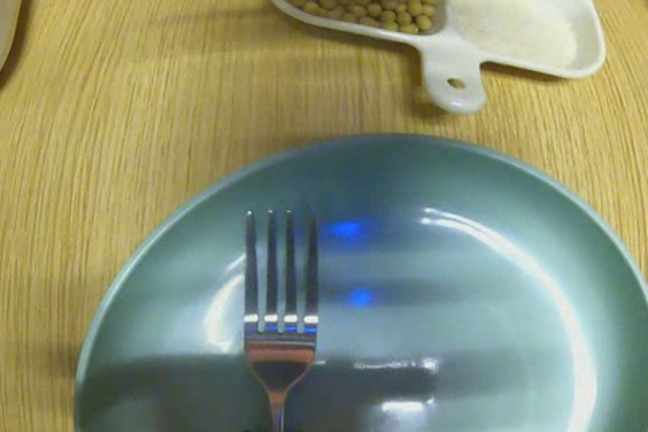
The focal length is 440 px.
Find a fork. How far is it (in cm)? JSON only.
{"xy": [278, 330], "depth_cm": 14.7}
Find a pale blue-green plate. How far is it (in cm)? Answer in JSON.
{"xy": [480, 391], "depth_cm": 14.5}
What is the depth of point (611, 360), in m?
0.127
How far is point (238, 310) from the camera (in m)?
0.152
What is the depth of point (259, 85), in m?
0.171
